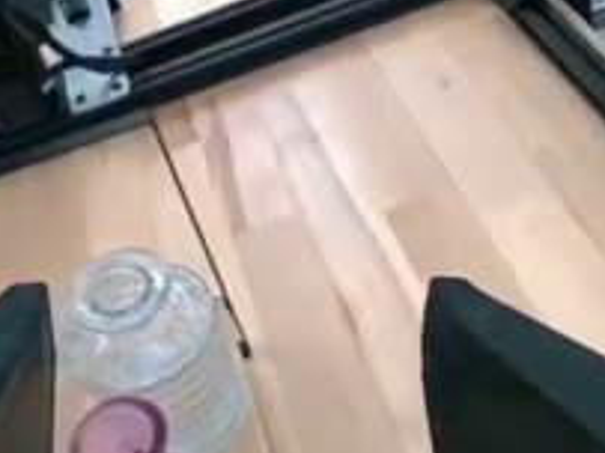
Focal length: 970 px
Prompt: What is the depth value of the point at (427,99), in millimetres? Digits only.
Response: 683

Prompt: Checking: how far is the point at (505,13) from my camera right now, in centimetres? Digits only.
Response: 72.6

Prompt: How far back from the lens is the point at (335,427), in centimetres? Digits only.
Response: 51.7

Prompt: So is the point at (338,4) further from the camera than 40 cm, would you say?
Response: Yes.

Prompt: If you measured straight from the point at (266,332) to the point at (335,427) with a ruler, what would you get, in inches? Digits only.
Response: 3.1

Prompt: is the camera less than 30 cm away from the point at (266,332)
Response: No.

